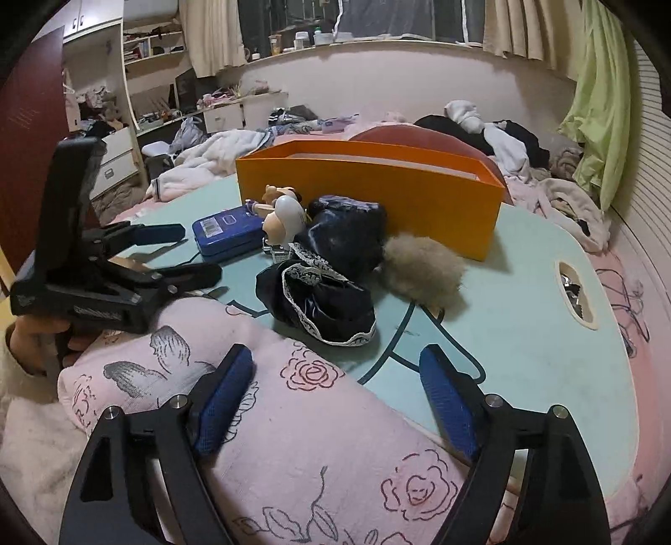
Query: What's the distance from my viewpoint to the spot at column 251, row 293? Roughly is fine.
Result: The depth is 17 centimetres.
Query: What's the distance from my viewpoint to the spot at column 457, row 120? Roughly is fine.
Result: The depth is 84 centimetres.
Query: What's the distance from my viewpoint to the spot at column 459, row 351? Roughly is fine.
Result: The depth is 13 centimetres.
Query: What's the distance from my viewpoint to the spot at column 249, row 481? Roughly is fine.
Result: The depth is 6 centimetres.
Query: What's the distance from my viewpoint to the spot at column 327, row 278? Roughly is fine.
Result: The depth is 14 centimetres.
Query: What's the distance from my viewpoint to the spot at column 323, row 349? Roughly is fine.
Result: The depth is 14 centimetres.
